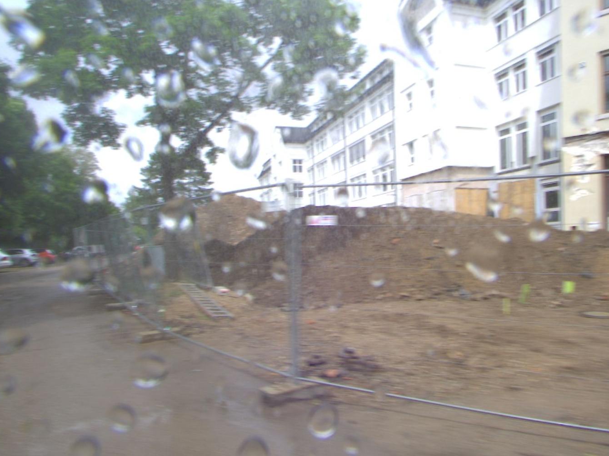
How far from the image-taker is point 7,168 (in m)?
20.0

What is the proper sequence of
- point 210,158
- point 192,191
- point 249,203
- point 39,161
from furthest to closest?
point 192,191, point 249,203, point 39,161, point 210,158

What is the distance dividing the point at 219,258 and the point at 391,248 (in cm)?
682

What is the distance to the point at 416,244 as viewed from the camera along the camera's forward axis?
1132cm

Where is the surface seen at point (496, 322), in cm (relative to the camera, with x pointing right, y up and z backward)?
(319, -152, -720)

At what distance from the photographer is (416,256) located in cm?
1099

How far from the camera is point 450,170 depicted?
31377 mm

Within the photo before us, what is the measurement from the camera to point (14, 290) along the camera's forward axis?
47.2 feet

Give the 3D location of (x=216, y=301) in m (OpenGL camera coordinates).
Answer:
(-1.96, -1.59, -9.97)

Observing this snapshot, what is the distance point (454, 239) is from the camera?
11.7 m

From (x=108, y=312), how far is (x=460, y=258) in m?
8.24

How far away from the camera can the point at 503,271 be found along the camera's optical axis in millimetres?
10910

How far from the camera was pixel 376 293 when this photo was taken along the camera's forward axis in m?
9.90

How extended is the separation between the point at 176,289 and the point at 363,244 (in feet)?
15.7

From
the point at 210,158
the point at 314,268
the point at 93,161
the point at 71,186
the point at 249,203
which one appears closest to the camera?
the point at 314,268

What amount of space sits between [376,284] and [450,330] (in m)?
3.63

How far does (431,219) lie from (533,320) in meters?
5.31

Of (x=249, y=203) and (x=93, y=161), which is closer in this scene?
(x=249, y=203)

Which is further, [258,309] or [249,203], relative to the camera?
[249,203]

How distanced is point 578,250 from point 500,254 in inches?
70.7

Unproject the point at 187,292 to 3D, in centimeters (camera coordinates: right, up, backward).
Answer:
(-267, -144, -1030)

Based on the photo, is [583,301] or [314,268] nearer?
[583,301]

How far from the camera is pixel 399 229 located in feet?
39.0
